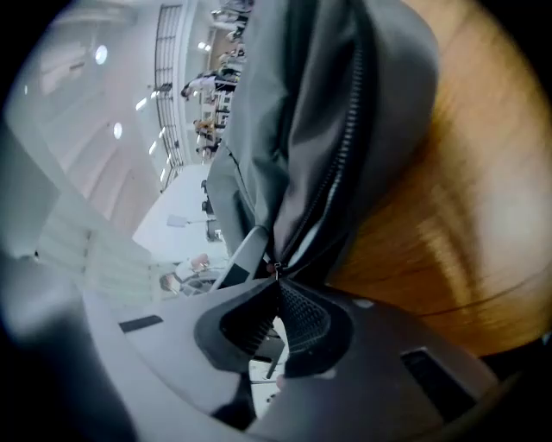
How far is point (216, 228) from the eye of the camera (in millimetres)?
3149
